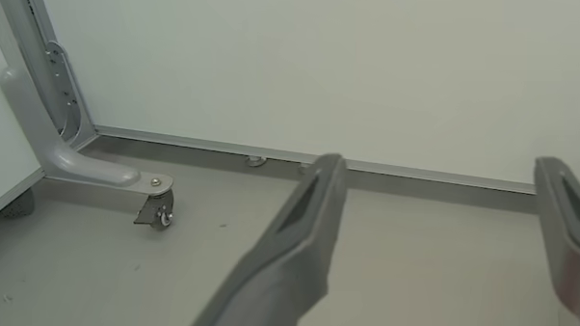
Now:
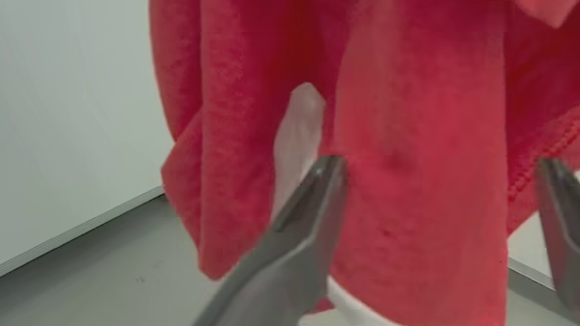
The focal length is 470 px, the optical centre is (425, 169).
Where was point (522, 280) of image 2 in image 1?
[397, 177]
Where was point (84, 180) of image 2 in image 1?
out of view
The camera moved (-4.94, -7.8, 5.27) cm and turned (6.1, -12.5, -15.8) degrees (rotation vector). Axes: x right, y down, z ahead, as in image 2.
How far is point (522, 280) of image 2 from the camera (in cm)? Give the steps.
In image 1: (397, 177)
Lens distortion: small
Corrected for the turn = (397, 177) rotated by (-6.1, 12.5, 15.8) degrees = (491, 233)
Shift in y = 233 - 280 = -47 px
Pixels from centre = 233 - 169 = 64 px
Depth = (focal length * move down - pixels from centre * move ahead) / shift = (470 * (-7.8) - 64 * 5.27) / (-47) = (-3666 - 337.28) / (-47) = -4003.28 / (-47) = 85.2 cm
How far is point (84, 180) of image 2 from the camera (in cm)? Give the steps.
In image 1: out of view, so can't triangulate
Depth by eye: about 65.2 cm
